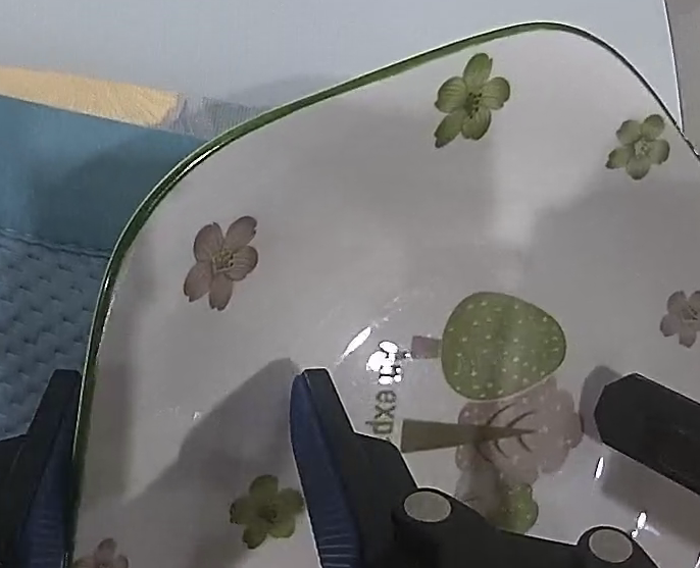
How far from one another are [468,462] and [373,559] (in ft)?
0.284

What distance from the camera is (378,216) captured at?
13.6 cm

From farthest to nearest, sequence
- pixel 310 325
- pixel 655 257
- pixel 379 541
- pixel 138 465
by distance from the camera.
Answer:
pixel 655 257
pixel 310 325
pixel 138 465
pixel 379 541

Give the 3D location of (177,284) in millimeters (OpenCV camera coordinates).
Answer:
(-30, 0, 106)

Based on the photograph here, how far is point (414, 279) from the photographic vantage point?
149 millimetres

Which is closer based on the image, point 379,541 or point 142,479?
point 379,541

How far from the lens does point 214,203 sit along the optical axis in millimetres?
106

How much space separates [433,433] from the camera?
15.2 centimetres

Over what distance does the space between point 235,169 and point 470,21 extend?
139 mm

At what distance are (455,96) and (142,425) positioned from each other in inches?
3.51

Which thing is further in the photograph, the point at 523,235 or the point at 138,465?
the point at 523,235

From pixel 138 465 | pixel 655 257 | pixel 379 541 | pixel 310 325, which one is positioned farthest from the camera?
pixel 655 257

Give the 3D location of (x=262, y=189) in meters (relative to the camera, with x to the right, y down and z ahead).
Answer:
(-0.016, -0.017, 0.112)

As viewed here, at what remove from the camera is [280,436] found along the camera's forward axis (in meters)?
0.137

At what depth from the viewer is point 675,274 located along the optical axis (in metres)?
0.168

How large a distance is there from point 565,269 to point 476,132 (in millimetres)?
51

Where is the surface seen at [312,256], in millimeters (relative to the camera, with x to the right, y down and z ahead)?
(-8, -6, 130)

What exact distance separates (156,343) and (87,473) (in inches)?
1.02

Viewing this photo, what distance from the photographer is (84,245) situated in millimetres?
146

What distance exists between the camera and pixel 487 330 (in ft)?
0.516

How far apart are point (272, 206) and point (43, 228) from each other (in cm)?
6.6

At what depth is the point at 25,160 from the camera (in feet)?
0.460

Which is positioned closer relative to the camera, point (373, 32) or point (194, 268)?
point (194, 268)
